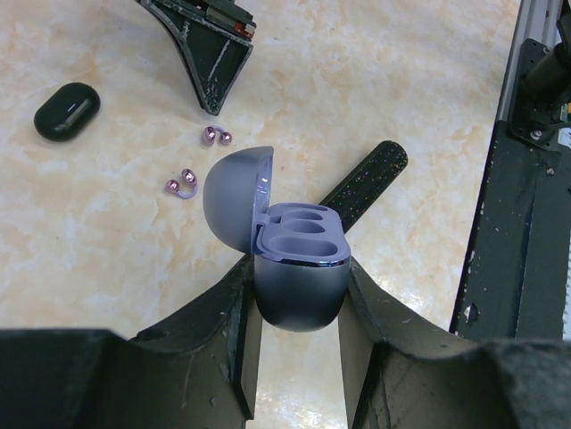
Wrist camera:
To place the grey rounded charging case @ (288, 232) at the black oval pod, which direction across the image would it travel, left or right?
left
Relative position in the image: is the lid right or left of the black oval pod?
right
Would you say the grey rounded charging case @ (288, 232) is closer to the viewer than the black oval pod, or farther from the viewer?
closer
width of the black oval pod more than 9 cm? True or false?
false
